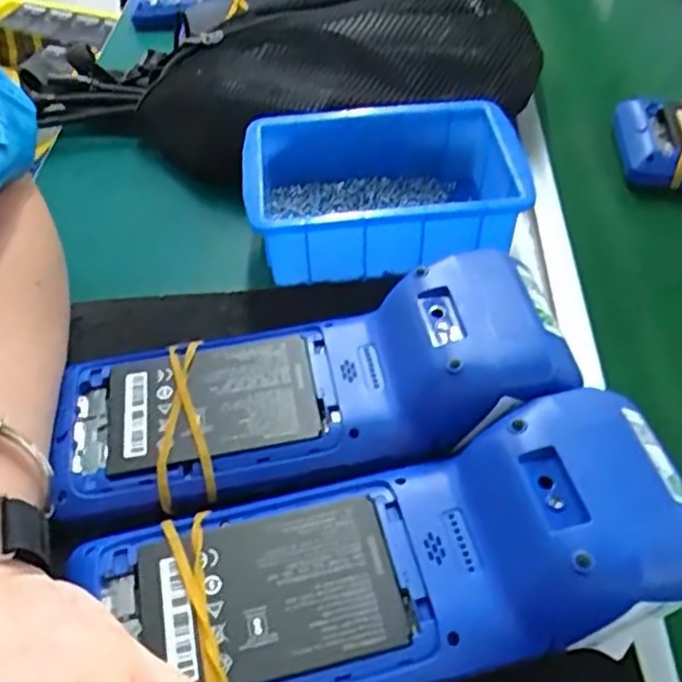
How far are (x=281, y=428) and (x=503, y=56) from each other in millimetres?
317

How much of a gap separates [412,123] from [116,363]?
0.719 feet

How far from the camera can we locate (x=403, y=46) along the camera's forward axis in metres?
0.43

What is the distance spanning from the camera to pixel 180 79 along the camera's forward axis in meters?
0.45

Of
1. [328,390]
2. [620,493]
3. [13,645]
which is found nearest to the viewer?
[13,645]

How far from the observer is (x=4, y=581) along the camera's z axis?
23.2cm

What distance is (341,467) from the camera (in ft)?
0.96

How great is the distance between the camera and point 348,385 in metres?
0.31

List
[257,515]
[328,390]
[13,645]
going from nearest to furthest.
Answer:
[13,645] < [257,515] < [328,390]

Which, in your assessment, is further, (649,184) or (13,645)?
(649,184)

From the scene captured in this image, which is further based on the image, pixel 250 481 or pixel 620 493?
pixel 250 481

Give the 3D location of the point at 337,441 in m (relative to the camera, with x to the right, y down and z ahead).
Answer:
(-0.001, 0.042, 0.295)

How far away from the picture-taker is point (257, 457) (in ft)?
0.96

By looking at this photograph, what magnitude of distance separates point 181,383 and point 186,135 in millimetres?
214

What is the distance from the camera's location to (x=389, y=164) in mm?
425

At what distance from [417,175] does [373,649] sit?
0.28 metres

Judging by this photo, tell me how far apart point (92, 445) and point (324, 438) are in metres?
0.10

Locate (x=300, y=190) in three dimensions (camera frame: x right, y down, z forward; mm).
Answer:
(-25, -91, 427)

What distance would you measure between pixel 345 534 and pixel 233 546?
0.04m

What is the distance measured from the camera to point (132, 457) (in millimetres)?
294

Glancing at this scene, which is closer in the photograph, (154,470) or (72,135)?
(154,470)

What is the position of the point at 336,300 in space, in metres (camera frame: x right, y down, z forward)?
(-0.002, -0.023, 0.390)

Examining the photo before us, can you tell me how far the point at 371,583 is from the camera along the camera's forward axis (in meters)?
0.25
